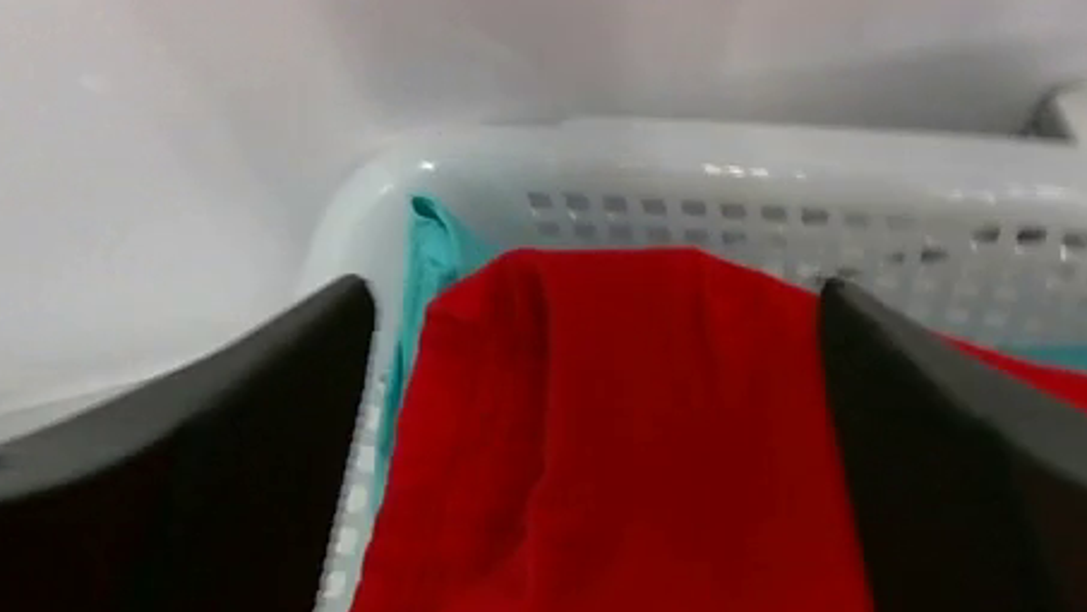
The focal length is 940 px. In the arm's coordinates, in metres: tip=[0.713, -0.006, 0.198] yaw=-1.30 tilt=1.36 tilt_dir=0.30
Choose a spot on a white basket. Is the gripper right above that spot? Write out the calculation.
White basket: at (860, 214)
Where the gripper would land: (649, 381)
Offset right in the picture ≈ 0.050 m
Offset up in the picture ≈ 0.045 m
Picture right, in the arm's axes = (cos(yaw), sin(yaw)) = (cos(-1.30), sin(-1.30)) = (0.267, -0.964)
Picture up, in the arm's axes = (-sin(yaw), cos(yaw)) = (0.964, 0.267)
Move = offset right * picture right + offset up * picture up = 0.050 * (0.267, -0.964) + 0.045 * (0.964, 0.267) = (0.057, -0.036) m
Target = tip + move = (0.713, -0.006) + (0.057, -0.036) = (0.770, -0.042) m
Length of the move = sqrt(0.057^2 + (-0.036)^2) = 0.067 m
Lined up (within 0.02 m)? 0.067 >= 0.02, so no
